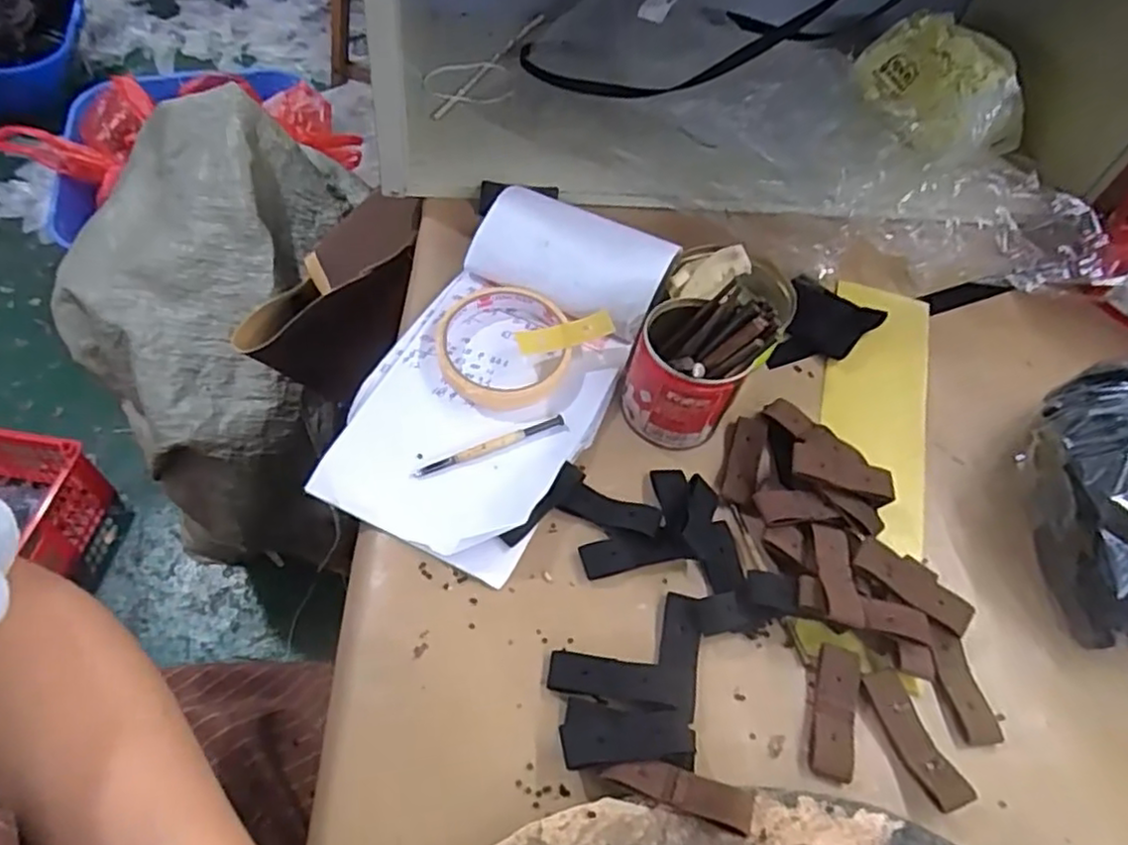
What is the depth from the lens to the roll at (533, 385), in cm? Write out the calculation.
Edge pixels: (434, 353), (567, 354)
Real size across the view ≈ 8.6 cm
Size in the image = √((567 − 434)² + (354 − 353)²) = 133 px
Focal length ≈ 680 px
Distance from the camera = focal length × real size / size in the image = 680 × 8.6 / 133 = 44.0 cm
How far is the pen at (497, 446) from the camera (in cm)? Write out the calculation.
Edge pixels: (413, 477), (564, 420)
Real size across the view ≈ 9.6 cm
Size in the image = √((564 − 413)² + (477 − 420)²) = 161 px
Distance from the camera = focal length × real size / size in the image = 680 × 9.6 / 161 = 40.5 cm
